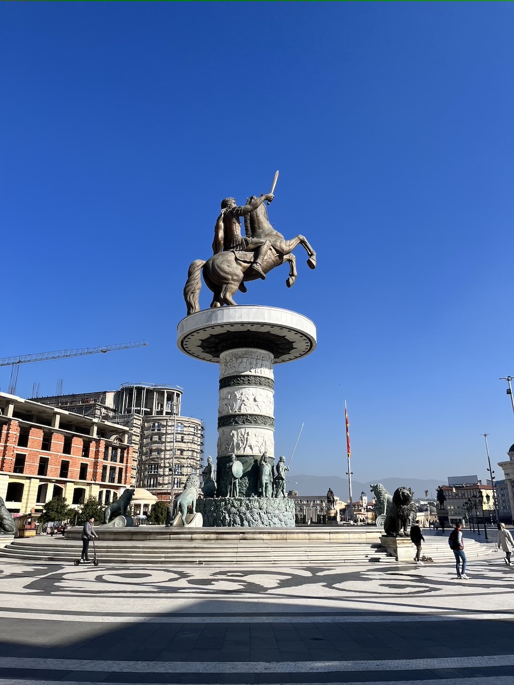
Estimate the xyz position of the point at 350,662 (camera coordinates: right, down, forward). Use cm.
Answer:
(97, 331, 514)

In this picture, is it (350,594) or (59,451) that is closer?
(350,594)

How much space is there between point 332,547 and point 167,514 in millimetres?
12606

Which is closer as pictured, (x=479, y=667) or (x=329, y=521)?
(x=479, y=667)

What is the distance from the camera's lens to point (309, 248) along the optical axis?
2544 centimetres

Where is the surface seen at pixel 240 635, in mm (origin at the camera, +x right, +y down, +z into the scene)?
(-202, 3658, 6184)

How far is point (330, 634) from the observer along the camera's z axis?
20.7 ft

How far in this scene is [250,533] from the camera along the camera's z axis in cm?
1627

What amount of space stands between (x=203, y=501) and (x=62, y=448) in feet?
127

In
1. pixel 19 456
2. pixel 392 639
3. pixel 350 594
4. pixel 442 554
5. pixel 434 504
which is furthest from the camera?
pixel 434 504

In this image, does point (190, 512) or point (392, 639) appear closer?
point (392, 639)

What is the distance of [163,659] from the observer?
5176 mm

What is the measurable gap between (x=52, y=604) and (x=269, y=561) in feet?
24.7

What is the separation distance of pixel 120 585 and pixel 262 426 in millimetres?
11777

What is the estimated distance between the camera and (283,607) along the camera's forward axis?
314 inches

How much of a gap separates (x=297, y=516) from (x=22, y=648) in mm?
58316

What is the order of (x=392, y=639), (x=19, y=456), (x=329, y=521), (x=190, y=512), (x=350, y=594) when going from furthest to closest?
(x=19, y=456) → (x=329, y=521) → (x=190, y=512) → (x=350, y=594) → (x=392, y=639)

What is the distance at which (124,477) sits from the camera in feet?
216

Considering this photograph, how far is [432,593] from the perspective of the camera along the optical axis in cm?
931

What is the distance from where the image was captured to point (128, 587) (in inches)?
393

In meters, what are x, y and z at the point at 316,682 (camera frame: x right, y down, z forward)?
(0.55, 3.12, 4.55)

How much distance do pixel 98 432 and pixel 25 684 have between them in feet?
208

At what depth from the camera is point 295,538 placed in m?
16.3
